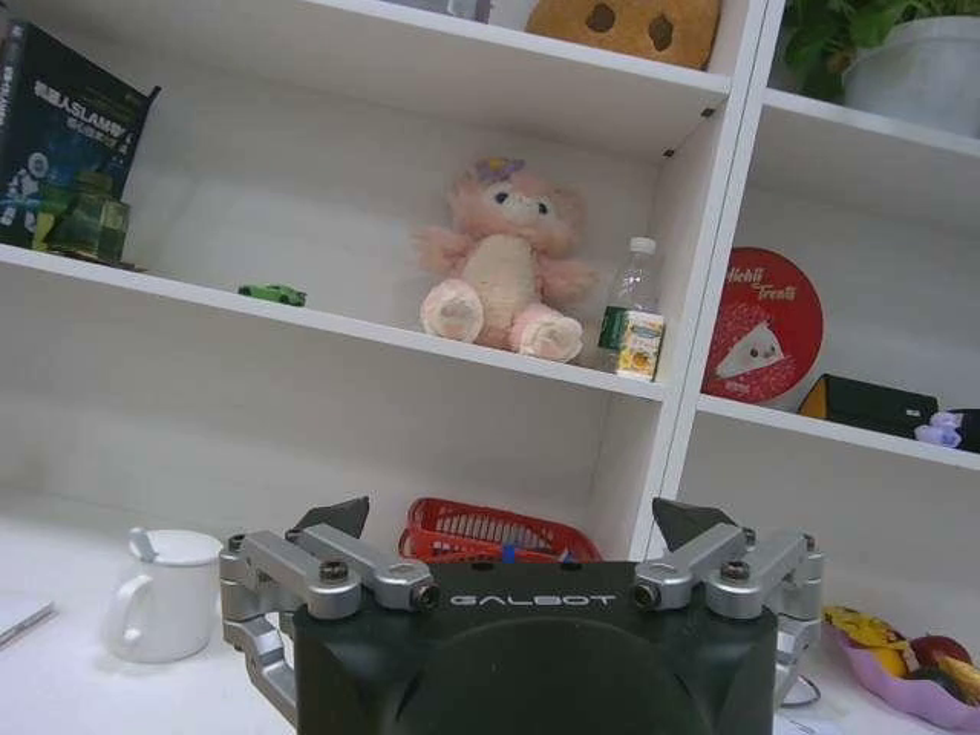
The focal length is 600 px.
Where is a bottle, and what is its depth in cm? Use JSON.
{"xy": [631, 336], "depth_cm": 70.5}
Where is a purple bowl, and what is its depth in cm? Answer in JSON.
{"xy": [924, 697], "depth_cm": 73.4}
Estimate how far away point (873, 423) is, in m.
0.804
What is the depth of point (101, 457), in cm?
88.6
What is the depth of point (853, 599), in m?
0.918
